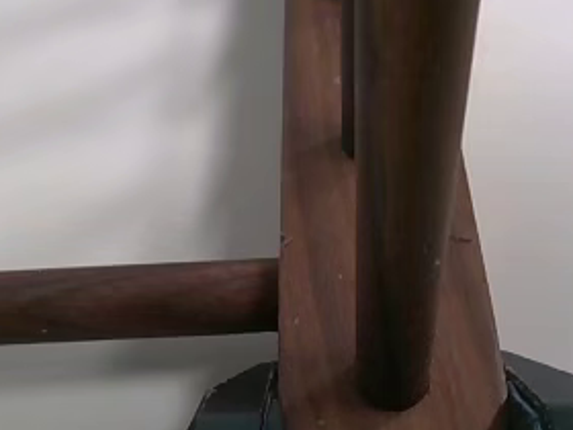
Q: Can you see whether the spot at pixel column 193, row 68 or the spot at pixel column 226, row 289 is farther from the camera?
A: spot at pixel column 193, row 68
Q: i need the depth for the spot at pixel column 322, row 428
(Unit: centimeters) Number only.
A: 8.0
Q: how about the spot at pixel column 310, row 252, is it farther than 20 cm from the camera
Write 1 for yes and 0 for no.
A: 0
